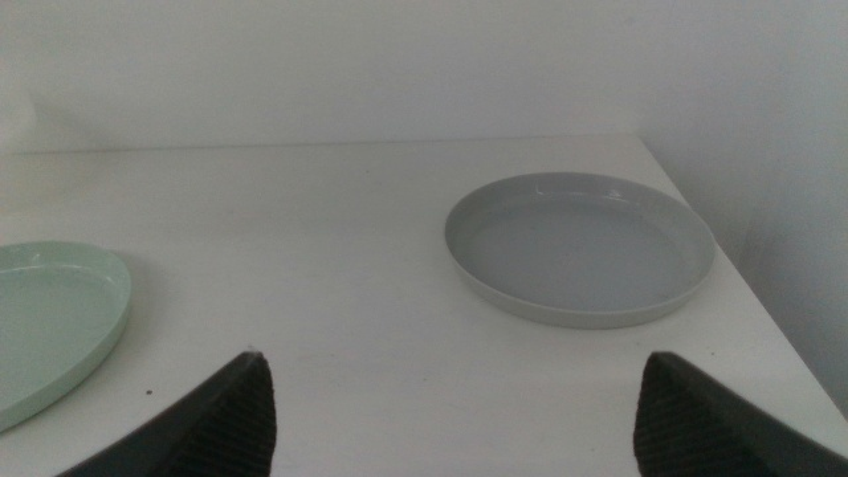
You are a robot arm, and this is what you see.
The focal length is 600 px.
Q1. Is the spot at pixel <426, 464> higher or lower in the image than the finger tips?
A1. Lower.

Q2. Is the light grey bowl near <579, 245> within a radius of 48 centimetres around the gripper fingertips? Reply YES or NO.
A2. YES.

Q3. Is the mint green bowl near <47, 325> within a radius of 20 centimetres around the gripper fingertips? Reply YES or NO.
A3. NO.

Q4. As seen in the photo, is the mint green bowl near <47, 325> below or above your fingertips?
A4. Above.

